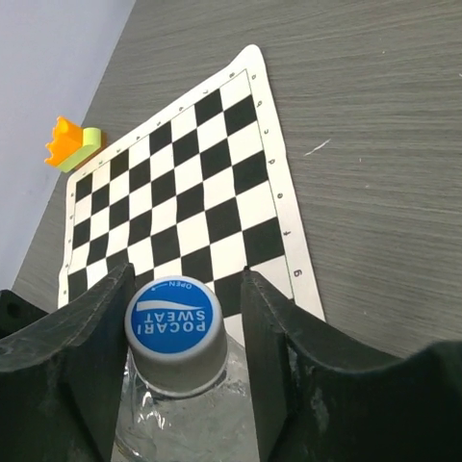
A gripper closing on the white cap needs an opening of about 2.9 cm.
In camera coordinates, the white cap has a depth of 13.0 cm.
